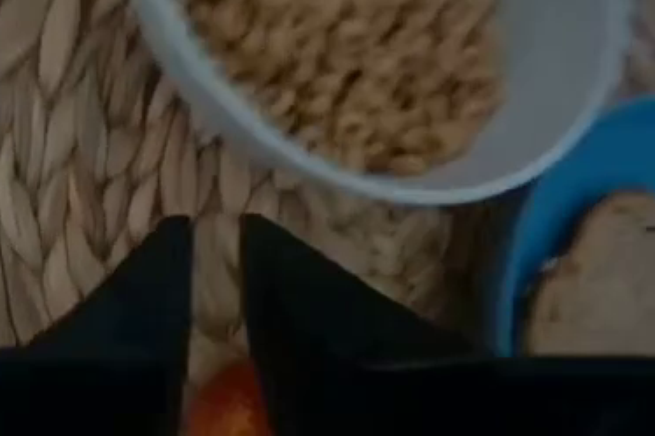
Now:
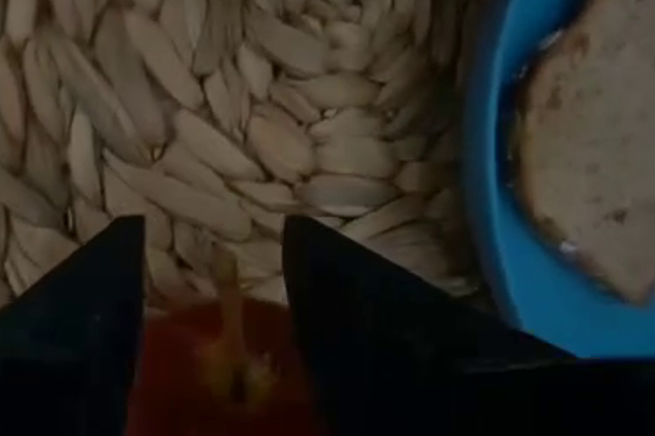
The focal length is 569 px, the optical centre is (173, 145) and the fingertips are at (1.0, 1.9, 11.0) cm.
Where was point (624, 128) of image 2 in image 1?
[617, 342]
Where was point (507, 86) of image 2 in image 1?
[515, 299]
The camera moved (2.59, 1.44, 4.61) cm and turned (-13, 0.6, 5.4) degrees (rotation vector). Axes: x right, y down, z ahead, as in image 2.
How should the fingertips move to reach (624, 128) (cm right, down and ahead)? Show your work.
Match in image 1: (617, 342)
Lens distortion: small, but there's too little parallax to triangulate reliably
Estimated depth: about 18.1 cm
Right of the camera: about 14.6 cm
Down from the camera: about -0.5 cm
From the fingertips = (right, down, depth) - fingertips = (14.6, -0.5, 18.1) - (1.0, 1.9, 11.0) = (13.6, -2.4, 7.1) cm
Between the fingers? no
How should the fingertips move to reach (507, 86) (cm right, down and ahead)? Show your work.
Match in image 1: (515, 299)
Lens distortion: small
Without the rotation = (515, 299) rotated by (13, -0.6, -5.4) degrees = (504, 135)
Parallax in y = 135 - 86 = 49 px
Pixels from centre = 135 - 145 = -10 px
Depth = (focal length * move down - pixels from centre * move ahead) / parallax = (569 * 1.44 - (-10) * 4.61) / 49 = (819.36 - (-46.1)) / 49 = 865.46 / 49 = 17.7 cm
Right of the camera = (x - centre x) * depth / focal length = (507 - 173) * 17.7 / 569 = 10.4 cm
Down from the camera = (y - centre y) * depth / focal length = (86 - 145) * 17.7 / 569 = -1.8 cm
From the fingertips = (right, down, depth) - fingertips = (10.4, -1.8, 17.7) - (1.0, 1.9, 11.0) = (9.4, -3.7, 6.7) cm
Between the fingers? no
